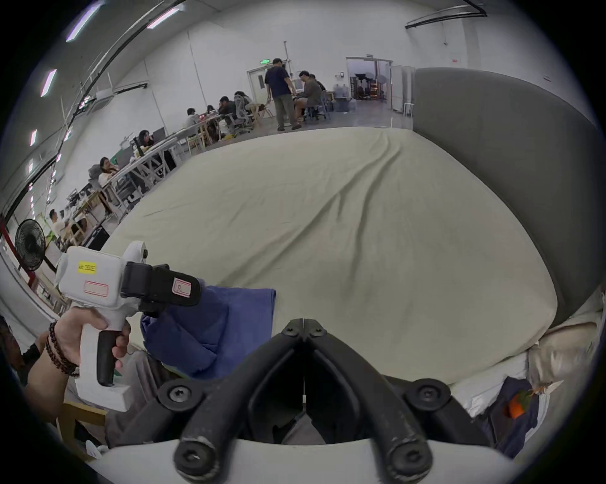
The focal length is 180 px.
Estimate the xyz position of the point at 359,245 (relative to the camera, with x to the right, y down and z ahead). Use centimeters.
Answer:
(12.0, 0.8, 37.0)

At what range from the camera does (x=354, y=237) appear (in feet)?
1.271

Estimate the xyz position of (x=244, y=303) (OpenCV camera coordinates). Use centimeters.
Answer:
(-10.8, 11.4, 30.8)

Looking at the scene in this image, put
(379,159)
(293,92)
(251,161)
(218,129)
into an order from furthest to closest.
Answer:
(218,129), (293,92), (251,161), (379,159)

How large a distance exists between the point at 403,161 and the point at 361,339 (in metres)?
0.711

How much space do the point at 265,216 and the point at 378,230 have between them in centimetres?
29.9

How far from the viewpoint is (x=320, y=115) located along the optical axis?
13.330 feet

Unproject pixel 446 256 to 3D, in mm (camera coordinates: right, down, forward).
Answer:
(315, 30, 312)

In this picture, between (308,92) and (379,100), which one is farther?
(379,100)

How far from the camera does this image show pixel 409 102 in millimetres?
3986

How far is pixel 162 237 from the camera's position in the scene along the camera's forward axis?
20.19 inches

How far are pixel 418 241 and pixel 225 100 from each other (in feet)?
16.835

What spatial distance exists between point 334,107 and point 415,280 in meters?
6.304

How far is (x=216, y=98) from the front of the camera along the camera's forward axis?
491.2 centimetres

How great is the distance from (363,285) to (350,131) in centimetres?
113.6

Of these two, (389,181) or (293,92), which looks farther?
(293,92)

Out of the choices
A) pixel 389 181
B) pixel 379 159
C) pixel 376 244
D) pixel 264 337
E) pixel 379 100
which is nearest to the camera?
pixel 264 337

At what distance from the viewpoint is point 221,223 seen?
1.646 feet

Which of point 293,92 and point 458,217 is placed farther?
point 293,92

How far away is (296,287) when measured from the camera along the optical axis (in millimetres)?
325

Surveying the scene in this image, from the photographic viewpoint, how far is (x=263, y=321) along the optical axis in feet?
0.930

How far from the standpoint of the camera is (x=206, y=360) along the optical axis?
0.223 m

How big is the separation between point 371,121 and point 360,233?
15.477ft
